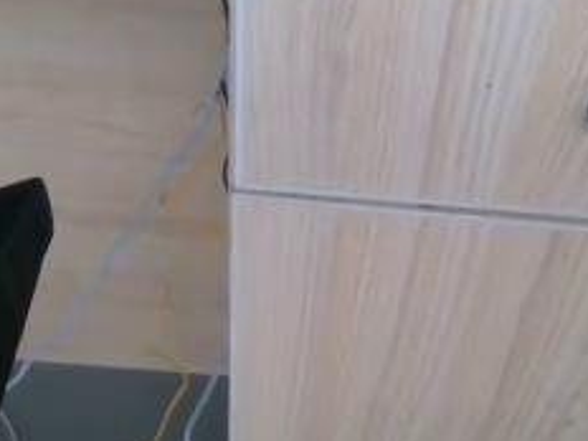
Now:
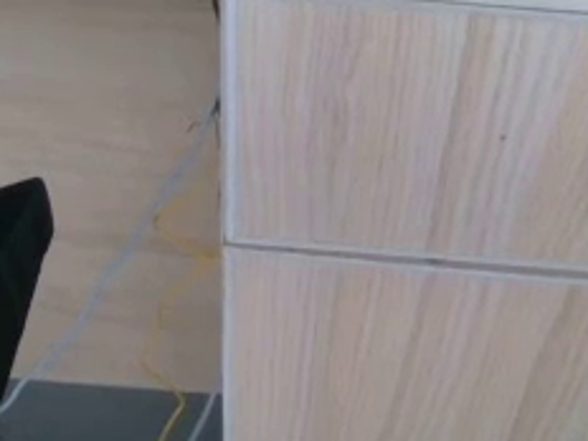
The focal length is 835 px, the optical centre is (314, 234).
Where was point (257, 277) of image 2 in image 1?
[262, 224]
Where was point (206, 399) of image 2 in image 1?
[209, 379]
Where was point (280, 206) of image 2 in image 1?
[283, 152]
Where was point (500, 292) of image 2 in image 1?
[488, 235]
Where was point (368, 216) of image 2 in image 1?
[365, 161]
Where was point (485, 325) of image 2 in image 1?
[475, 268]
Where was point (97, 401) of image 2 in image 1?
[103, 381]
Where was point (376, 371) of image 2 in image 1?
[373, 315]
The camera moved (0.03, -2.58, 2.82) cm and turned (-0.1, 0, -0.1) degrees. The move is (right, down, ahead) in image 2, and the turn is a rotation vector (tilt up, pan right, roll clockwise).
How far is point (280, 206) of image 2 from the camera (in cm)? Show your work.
Same point in image 1: (283, 152)
Lens distortion: small
Without the rotation = (283, 152) rotated by (0.1, 0, 0.1) degrees = (283, 150)
Disparity in y = 150 - 206 = -56 px
Pixels from centre = 150 - 234 = -84 px
Depth = (focal length * move down - pixels from centre * move ahead) / disparity = (835 * (-2.58) - (-84) * 2.82) / (-56) = (-2154.3 - (-236.88)) / (-56) = -1917.42 / (-56) = 34.2 cm
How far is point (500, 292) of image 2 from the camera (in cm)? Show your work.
Same point in image 1: (488, 235)
Lens distortion: small
Without the rotation = (488, 235) rotated by (0.1, 0, 0.1) degrees = (488, 234)
Disparity in y = 234 - 292 = -58 px
Pixels from centre = 234 - 234 = 0 px
Depth = (focal length * move down - pixels from centre * move ahead) / disparity = (835 * (-2.58) - 0 * 2.82) / (-58) = (-2154.3 - 0) / (-58) = -2154.3 / (-58) = 37.1 cm
